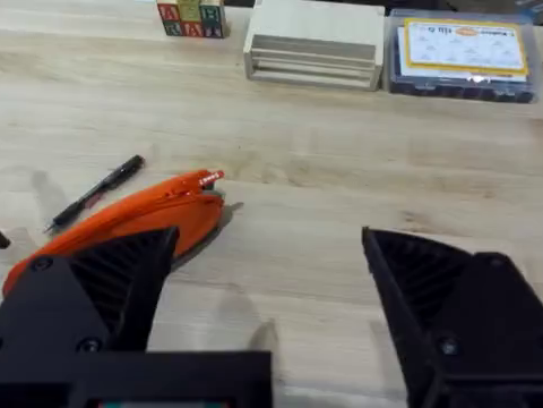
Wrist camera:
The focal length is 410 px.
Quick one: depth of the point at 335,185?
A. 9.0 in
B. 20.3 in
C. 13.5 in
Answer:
B
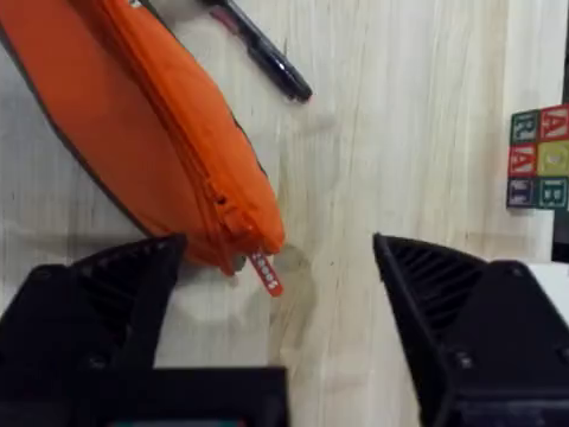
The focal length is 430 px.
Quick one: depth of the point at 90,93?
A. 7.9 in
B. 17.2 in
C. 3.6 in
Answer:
A
